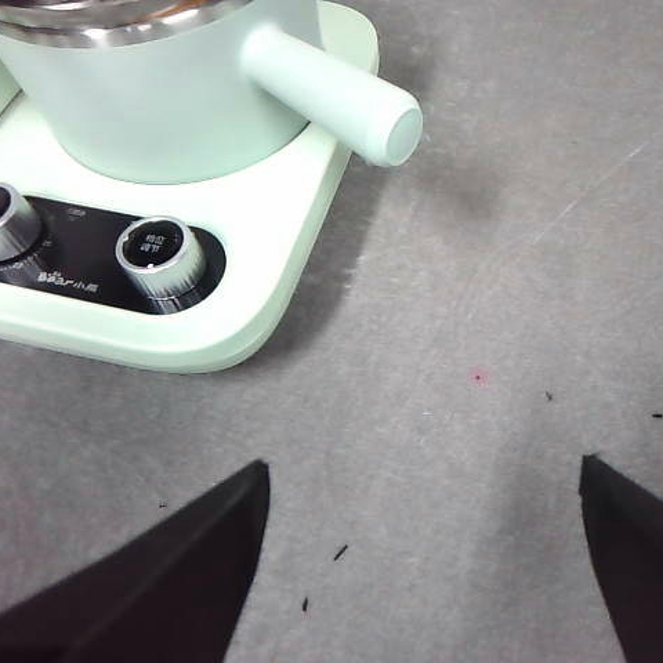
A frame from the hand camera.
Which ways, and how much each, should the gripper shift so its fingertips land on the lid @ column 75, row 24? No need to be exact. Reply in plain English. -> 5 inches to the left, 4 inches up and 7 inches forward to reach the lid @ column 75, row 24.
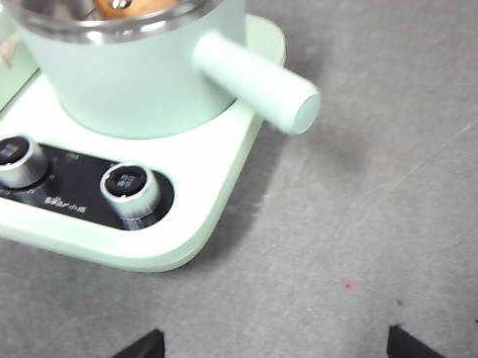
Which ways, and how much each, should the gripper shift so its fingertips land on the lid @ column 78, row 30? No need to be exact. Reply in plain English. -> 4 inches to the left, 4 inches up and 7 inches forward to reach the lid @ column 78, row 30.
